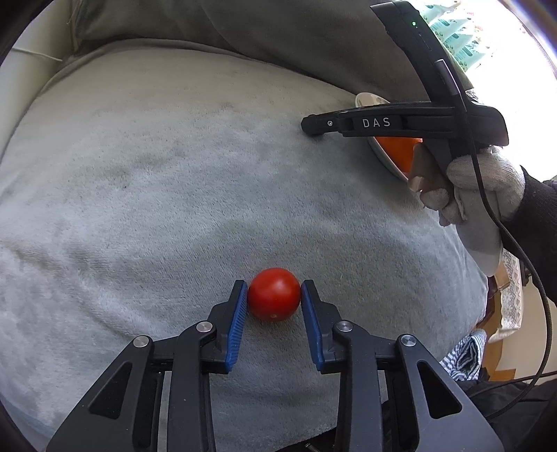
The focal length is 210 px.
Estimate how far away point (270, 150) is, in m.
0.181
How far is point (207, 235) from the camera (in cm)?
13.6
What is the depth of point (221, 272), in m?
0.131
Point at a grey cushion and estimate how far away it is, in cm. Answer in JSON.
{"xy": [157, 181], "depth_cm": 13.5}
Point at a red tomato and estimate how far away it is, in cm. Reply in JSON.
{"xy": [274, 294], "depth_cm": 11.0}
